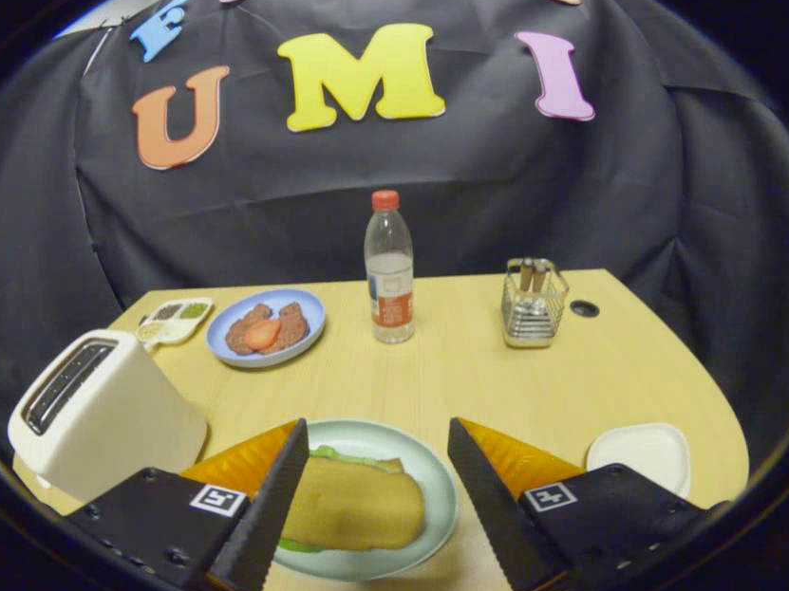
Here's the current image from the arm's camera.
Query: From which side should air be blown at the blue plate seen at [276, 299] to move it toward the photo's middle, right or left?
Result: left
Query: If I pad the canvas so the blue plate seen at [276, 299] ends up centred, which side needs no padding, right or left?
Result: right
